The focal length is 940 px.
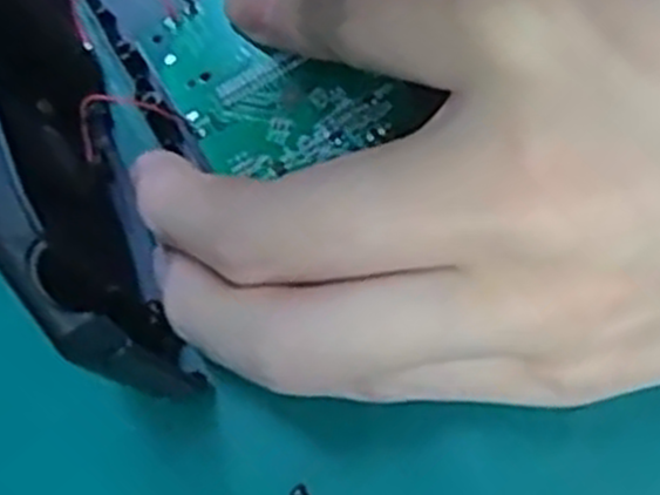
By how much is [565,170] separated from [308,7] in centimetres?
7.9

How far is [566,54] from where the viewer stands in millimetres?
135

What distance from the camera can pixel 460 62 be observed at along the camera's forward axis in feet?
0.482

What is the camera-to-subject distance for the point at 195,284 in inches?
7.03

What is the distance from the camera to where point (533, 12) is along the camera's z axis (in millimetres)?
135

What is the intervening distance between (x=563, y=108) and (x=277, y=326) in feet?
0.192

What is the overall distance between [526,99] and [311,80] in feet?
0.258

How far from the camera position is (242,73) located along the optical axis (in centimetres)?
21.2

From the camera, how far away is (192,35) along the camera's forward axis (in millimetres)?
217

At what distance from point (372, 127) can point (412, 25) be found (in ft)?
0.154

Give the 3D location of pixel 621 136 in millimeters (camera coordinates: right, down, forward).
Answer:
(45, -17, 139)

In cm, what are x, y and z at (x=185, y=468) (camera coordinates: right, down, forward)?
(-2.8, 4.5, 20.3)

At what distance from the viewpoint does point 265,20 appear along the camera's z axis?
20.4cm

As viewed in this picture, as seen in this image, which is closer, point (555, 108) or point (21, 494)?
point (555, 108)

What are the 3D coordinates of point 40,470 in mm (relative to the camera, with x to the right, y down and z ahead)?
(-57, 45, 205)

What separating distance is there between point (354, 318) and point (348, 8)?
0.061m

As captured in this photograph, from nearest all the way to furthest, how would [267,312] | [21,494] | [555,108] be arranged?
[555,108]
[267,312]
[21,494]

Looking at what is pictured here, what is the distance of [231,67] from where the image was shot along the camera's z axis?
0.213 metres

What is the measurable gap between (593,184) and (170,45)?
11.2cm

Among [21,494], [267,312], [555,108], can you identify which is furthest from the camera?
[21,494]

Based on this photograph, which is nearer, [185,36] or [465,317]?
[465,317]

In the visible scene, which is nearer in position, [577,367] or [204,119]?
[577,367]

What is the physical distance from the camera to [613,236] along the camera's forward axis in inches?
5.68
